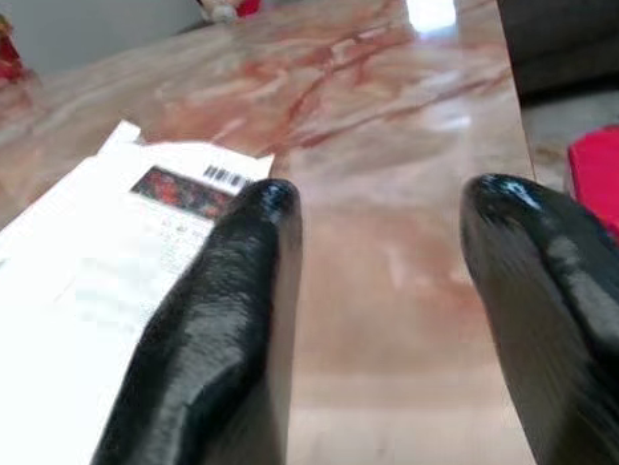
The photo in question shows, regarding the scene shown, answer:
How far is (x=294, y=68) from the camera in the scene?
499 millimetres

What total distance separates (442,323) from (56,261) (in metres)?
0.16

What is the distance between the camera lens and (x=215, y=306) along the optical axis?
62 mm

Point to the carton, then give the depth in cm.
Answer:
[65, 303], 20.7 cm

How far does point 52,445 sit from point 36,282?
0.08 metres

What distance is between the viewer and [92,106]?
638mm

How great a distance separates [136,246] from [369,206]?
0.11m

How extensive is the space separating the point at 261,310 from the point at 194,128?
395 mm

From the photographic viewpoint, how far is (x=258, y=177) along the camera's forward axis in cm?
30.4

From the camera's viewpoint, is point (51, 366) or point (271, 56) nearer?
point (51, 366)

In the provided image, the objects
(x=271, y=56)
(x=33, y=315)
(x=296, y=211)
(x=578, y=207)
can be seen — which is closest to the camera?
(x=578, y=207)

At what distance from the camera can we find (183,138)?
421 millimetres

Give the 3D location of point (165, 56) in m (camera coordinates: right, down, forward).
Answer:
(-0.206, -0.251, 0.768)

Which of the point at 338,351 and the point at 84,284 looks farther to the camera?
the point at 84,284

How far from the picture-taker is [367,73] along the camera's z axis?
421 millimetres

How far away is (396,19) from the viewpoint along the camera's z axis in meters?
0.54

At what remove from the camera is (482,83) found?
0.34 metres

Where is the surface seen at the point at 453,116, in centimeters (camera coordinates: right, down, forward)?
(8.4, -6.8, 30.9)
